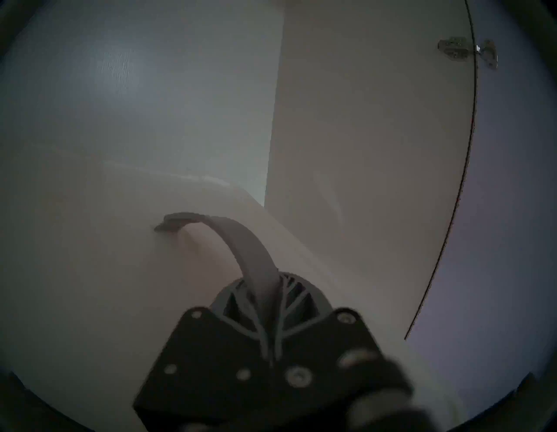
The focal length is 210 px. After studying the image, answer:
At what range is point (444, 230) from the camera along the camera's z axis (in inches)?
13.89

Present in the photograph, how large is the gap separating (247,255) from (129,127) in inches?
18.63

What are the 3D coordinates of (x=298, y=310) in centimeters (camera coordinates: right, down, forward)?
(1.0, 4.3, 9.0)

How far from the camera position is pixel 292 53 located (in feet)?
1.857

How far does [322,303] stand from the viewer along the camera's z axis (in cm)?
8.9

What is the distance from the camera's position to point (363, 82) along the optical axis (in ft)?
1.412

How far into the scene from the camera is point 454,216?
1.107 feet

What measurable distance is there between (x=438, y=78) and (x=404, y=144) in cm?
13.7

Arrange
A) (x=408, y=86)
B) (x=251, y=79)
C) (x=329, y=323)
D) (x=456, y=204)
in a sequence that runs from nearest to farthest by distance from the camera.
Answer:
(x=329, y=323) → (x=456, y=204) → (x=408, y=86) → (x=251, y=79)

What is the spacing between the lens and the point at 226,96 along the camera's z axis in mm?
540

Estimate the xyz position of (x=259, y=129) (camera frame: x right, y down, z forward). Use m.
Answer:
(-0.048, -0.255, 0.637)

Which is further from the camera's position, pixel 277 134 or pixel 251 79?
pixel 277 134

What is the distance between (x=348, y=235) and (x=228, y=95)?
0.479 m

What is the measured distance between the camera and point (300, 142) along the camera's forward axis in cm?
58.8

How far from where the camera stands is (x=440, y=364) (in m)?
0.359

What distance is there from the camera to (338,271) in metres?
0.543

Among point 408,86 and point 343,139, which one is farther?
point 343,139

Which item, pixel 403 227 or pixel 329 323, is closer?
pixel 329 323

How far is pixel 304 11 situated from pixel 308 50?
132 millimetres

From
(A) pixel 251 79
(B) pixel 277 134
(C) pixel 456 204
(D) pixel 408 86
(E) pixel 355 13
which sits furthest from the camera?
(B) pixel 277 134

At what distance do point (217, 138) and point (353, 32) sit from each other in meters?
0.422

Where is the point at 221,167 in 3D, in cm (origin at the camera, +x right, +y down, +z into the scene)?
(-15.1, -12.8, 59.2)

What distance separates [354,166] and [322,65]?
0.276 m
